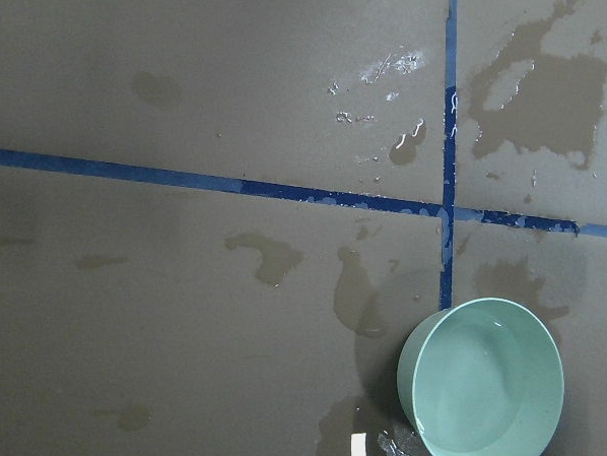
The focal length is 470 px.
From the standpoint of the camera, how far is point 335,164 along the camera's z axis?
1.125ft

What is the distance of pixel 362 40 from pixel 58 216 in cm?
24.6

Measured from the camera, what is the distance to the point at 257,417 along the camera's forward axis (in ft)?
1.02

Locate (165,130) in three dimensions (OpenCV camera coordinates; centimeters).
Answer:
(-9.0, -6.4, 31.1)

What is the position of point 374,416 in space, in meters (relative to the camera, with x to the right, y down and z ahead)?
(0.050, 0.134, 0.334)

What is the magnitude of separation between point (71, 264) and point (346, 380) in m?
0.20

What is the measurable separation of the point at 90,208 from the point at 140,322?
77mm

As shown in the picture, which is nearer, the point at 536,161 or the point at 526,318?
the point at 526,318

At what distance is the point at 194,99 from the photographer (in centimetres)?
31.8

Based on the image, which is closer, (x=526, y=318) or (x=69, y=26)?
(x=69, y=26)

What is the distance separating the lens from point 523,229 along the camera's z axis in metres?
0.38

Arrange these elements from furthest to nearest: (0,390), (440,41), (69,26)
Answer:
(440,41) > (69,26) > (0,390)

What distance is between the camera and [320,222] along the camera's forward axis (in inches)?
13.21

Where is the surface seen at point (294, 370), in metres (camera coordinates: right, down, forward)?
(-0.006, 0.097, 0.321)

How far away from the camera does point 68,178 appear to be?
0.29 metres

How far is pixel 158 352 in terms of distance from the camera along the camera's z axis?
29.8 centimetres

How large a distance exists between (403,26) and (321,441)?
314 millimetres

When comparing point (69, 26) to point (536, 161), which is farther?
point (536, 161)

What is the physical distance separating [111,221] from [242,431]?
0.16m

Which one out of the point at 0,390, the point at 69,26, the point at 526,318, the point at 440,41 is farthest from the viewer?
the point at 440,41

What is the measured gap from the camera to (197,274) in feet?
1.01

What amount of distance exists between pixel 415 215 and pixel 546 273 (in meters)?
0.13

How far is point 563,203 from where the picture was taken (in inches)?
15.62
